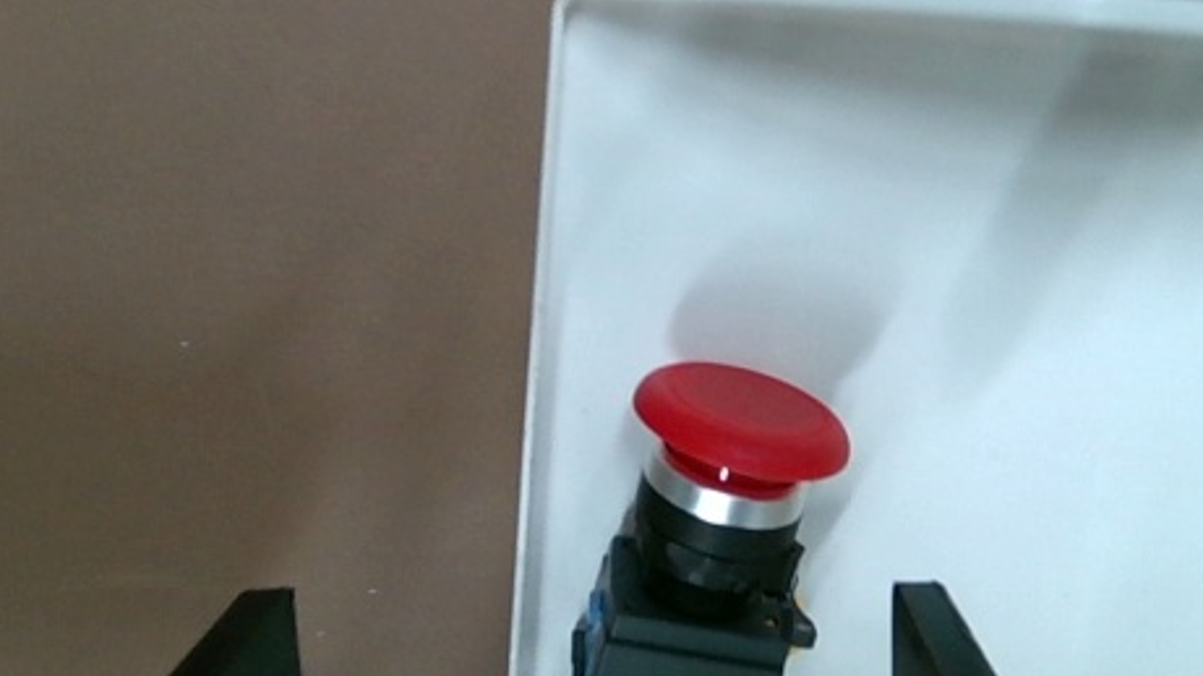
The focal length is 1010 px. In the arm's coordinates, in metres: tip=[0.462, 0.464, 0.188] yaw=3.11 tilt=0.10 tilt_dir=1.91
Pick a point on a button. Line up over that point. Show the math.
Button: pixel (708, 572)
Spot straight below the gripper: (598, 469)
Error right in the image ≈ 0.020 m
Error up in the image ≈ -0.003 m
Image right, in the arm's axes = (cos(yaw), sin(yaw)) = (cos(3.11), sin(3.11)) = (-1.000, 0.032)
Image up, in the arm's axes = (-sin(yaw), cos(yaw)) = (-0.032, -1.000)
Move = error right × image right + error up × image up = 0.020 × (-1.000, 0.032) + (-0.003) × (-0.032, -1.000) = (-0.020, 0.004) m
Target = tip + move = (0.462, 0.464) + (-0.020, 0.004) = (0.442, 0.468) m
Length of the move = √((-0.020)² + 0.004²) = 0.02040 m
Lined up before the move (within 0.02 m)? 0.02040 ≥ 0.02, so no
